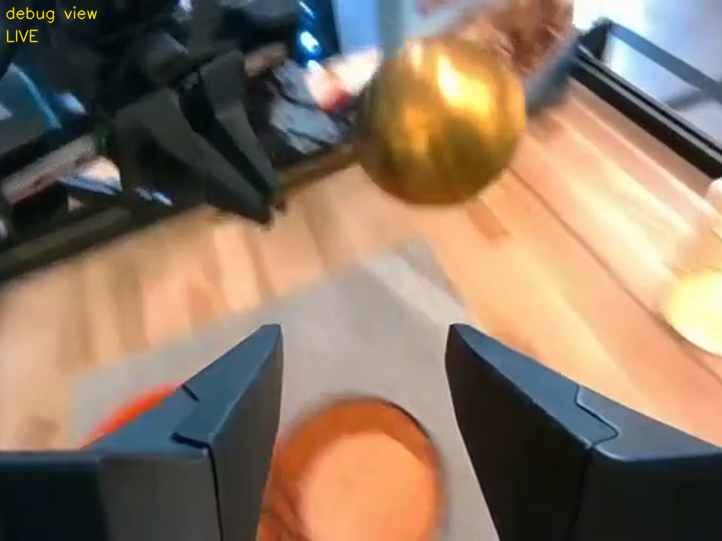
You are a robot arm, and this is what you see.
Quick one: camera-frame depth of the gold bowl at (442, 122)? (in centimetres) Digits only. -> 14.6
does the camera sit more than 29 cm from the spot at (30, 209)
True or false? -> False.
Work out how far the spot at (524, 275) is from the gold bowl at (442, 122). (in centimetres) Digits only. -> 31.2
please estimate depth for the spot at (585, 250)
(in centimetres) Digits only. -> 43.8
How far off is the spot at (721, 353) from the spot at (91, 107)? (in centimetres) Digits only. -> 43.4
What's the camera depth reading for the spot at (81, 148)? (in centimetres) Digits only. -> 22.3
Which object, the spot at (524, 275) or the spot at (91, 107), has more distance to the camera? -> spot at (524, 275)
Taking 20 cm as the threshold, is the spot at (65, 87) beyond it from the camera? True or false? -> True.
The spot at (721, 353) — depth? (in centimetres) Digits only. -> 36.6
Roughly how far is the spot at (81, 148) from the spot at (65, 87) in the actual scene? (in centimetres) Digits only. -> 4.1
